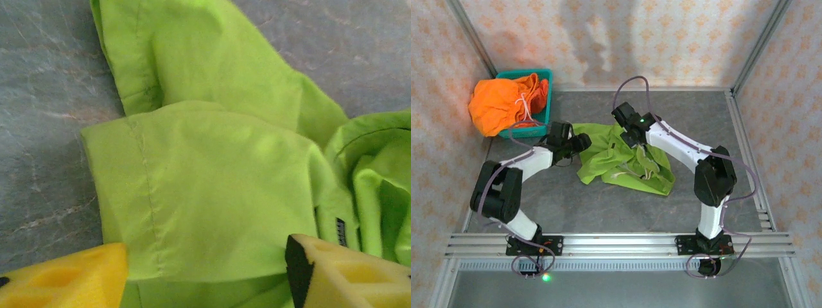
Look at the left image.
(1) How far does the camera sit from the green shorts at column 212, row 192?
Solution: Roughly 117 mm.
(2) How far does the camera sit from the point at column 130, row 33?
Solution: Roughly 127 mm.
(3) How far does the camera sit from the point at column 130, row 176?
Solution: Roughly 105 mm.
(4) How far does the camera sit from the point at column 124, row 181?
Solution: Roughly 104 mm.
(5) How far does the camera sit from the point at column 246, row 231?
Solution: Roughly 120 mm.
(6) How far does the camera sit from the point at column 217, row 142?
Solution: Roughly 121 mm.
